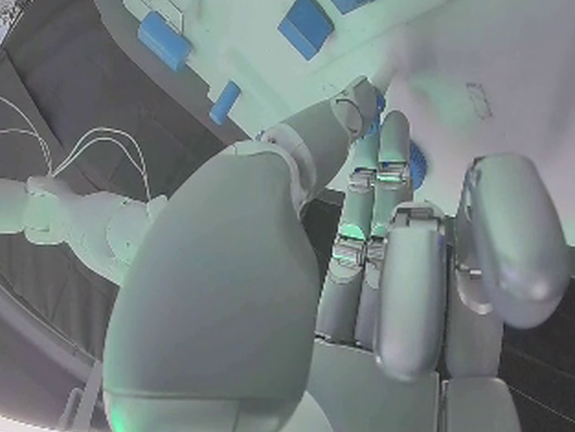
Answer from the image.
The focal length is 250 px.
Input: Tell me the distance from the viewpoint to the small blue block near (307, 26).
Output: around 10.7 centimeters
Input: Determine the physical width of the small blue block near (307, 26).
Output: around 2.0 centimeters
